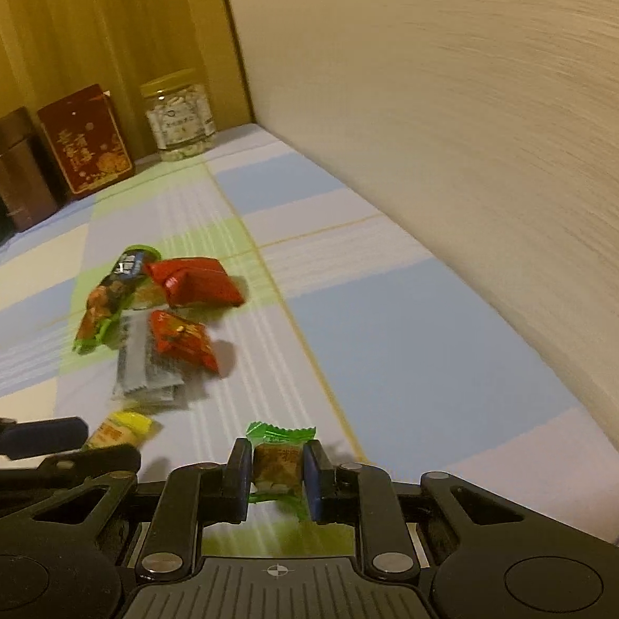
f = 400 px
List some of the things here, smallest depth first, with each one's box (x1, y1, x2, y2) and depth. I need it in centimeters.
green snack packet: [246, 422, 316, 520], 12.9 cm
red snack packet: [149, 310, 218, 373], 21.5 cm
clear plastic packet: [114, 310, 184, 404], 21.6 cm
red snack packet: [146, 257, 244, 307], 24.7 cm
green snack packet: [73, 245, 161, 352], 27.8 cm
red box: [37, 84, 135, 198], 47.0 cm
plastic jar: [141, 68, 216, 161], 49.2 cm

